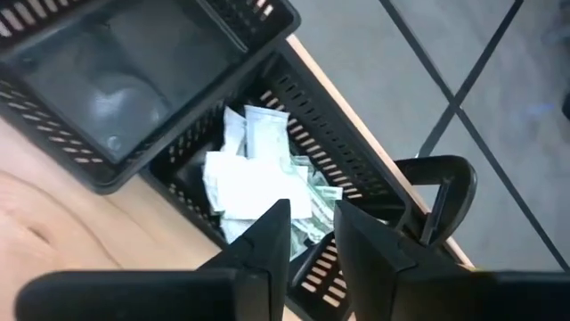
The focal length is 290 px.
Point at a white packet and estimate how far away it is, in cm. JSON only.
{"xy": [268, 138], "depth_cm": 21.1}
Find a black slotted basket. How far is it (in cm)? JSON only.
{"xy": [254, 22], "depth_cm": 20.6}
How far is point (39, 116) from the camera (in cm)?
15.2
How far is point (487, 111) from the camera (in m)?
1.70
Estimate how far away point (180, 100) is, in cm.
20.1
